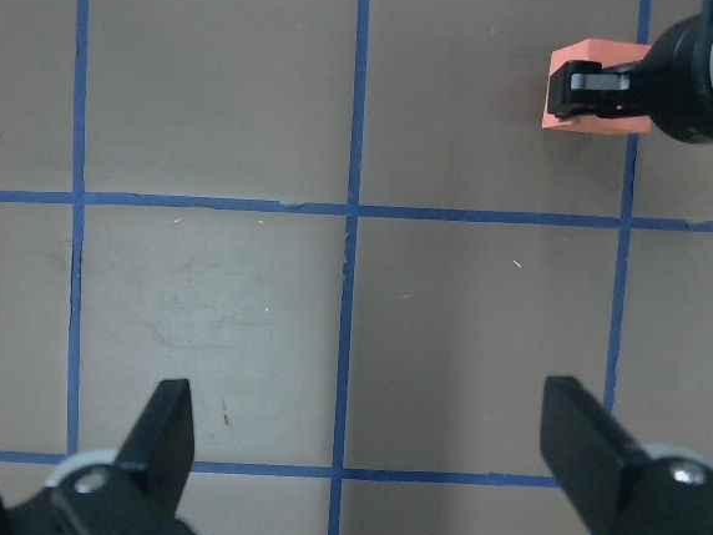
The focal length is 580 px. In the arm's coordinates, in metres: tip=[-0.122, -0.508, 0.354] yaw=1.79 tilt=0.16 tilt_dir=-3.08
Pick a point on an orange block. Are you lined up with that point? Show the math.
Orange block: pixel (597, 50)
Where the gripper would land: (336, 273)
Error right in the picture ≈ 0.202 m
Error up in the picture ≈ 0.176 m
Picture right, in the arm's axes = (cos(yaw), sin(yaw)) = (cos(1.79), sin(1.79)) = (-0.217, 0.976)
Picture up, in the arm's axes = (-sin(yaw), cos(yaw)) = (-0.976, -0.217)
Move = error right · picture right + error up · picture up = 0.202 · (-0.217, 0.976) + 0.176 · (-0.976, -0.217) = (-0.216, 0.159) m
New position = tip + move = (-0.122, -0.508) + (-0.216, 0.159) = (-0.338, -0.349) m
Length of the move = √((-0.216)² + 0.159²) = 0.268 m
Lined up (within 0.02 m)? 0.268 ≥ 0.02, so no
